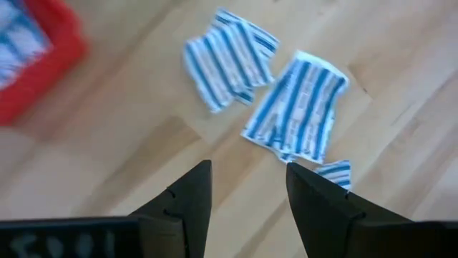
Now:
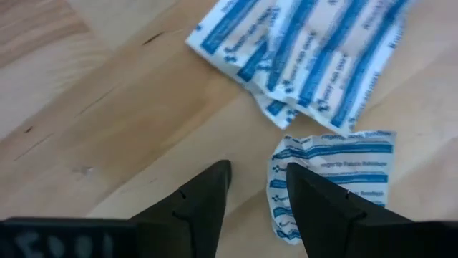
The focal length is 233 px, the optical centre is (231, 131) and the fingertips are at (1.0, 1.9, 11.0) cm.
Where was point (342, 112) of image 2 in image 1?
[317, 153]
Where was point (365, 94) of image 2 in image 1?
[326, 142]
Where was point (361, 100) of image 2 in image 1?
[324, 145]
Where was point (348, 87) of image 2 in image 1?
[317, 140]
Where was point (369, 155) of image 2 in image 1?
[339, 172]
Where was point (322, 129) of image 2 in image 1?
[310, 161]
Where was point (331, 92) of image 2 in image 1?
[309, 144]
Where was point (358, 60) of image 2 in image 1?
[319, 127]
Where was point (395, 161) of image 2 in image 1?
[353, 173]
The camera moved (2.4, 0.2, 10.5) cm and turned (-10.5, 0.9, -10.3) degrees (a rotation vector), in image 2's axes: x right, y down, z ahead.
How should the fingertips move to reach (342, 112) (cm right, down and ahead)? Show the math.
Match in image 1: (317, 153)
Lens distortion: small
Without the rotation = (317, 153) rotated by (10.5, -0.9, 10.3) degrees = (311, 125)
Parallax in x = 311 − 342 = -31 px
Pixels from centre = 311 − 231 = 80 px
Depth = (focal length × move right − pixels from centre × move ahead) / parallax = (233 × 2.4 − 80 × 10.5) / (-31) = (559.2 − 840) / (-31) = -280.8 / (-31) = 9.1 cm
Right of the camera = (x − centre x) × depth / focal length = (342 − 231) × 9.1 / 233 = 4.3 cm
Down from the camera = (y − centre y) × depth / focal length = (112 − 131) × 9.1 / 233 = -0.7 cm
From the fingertips = (right, down, depth) − fingertips = (4.3, -0.7, 9.1) − (1.0, 1.9, 11.0) = (3.3, -2.6, -1.9) cm
Between the fingers? no
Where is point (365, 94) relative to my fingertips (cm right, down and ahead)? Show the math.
Match in image 1: (326, 142)
Lens distortion: small
Without the rotation = (326, 142) rotated by (10.5, -0.9, 10.3) degrees = (322, 116)
Parallax in x = 322 − 365 = -43 px
Pixels from centre = 322 − 231 = 91 px
Depth = (focal length × move right − pixels from centre × move ahead) / parallax = (233 × 2.4 − 91 × 10.5) / (-43) = (559.2 − 955.5) / (-43) = -396.3 / (-43) = 9.2 cm
Right of the camera = (x − centre x) × depth / focal length = (365 − 231) × 9.2 / 233 = 5.3 cm
Down from the camera = (y − centre y) × depth / focal length = (94 − 131) × 9.2 / 233 = -1.5 cm
From the fingertips = (right, down, depth) − fingertips = (5.3, -1.5, 9.2) − (1.0, 1.9, 11.0) = (4.3, -3.4, -1.8) cm
Between the fingers? no
